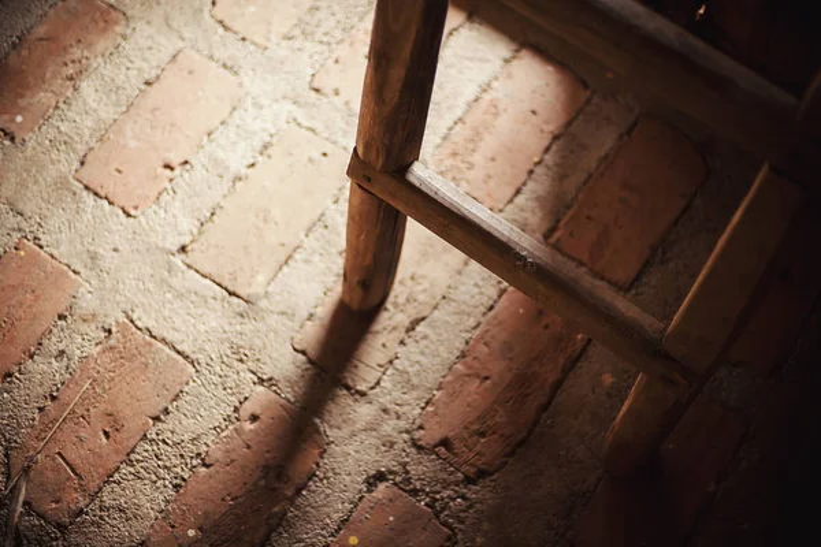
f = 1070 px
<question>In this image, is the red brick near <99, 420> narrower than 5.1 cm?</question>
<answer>No.</answer>
